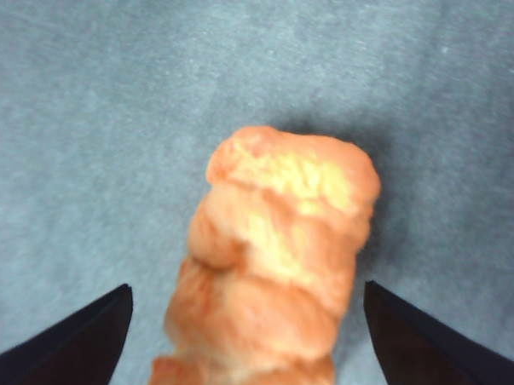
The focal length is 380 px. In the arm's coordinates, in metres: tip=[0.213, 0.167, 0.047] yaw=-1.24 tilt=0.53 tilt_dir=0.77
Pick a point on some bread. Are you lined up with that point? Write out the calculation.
Bread: at (274, 255)
Going straight down, the gripper lands at: (251, 295)
Offset right in the picture ≈ 0.010 m
Offset up in the picture ≈ 0.014 m
Picture right, in the arm's axes = (cos(yaw), sin(yaw)) = (cos(-1.24), sin(-1.24)) = (0.325, -0.946)
Picture up, in the arm's axes = (-sin(yaw), cos(yaw)) = (0.946, 0.325)
Move = offset right × picture right + offset up × picture up = 0.010 × (0.325, -0.946) + 0.014 × (0.946, 0.325) = (0.016, -0.005) m
Target = tip + move = (0.213, 0.167) + (0.016, -0.005) = (0.229, 0.162) m
Distance to move = √(0.016² + (-0.005)²) = 0.017 m
Lined up (within 0.02 m)? 0.017 < 0.02, so yes
